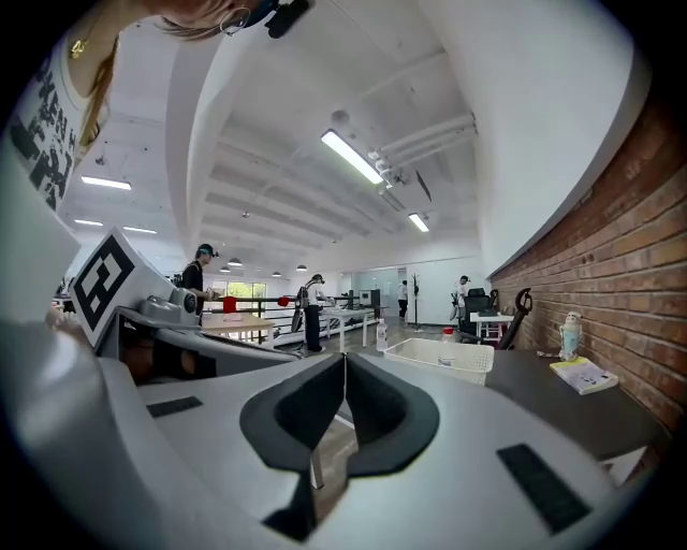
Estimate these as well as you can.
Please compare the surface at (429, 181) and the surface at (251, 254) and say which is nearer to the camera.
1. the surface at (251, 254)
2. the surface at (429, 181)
2.

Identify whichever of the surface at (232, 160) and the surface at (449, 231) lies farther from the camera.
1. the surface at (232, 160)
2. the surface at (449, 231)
2.

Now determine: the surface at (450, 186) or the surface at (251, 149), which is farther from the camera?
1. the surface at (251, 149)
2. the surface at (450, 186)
2.

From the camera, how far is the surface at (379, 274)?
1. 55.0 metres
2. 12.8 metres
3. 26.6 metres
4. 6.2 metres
4.

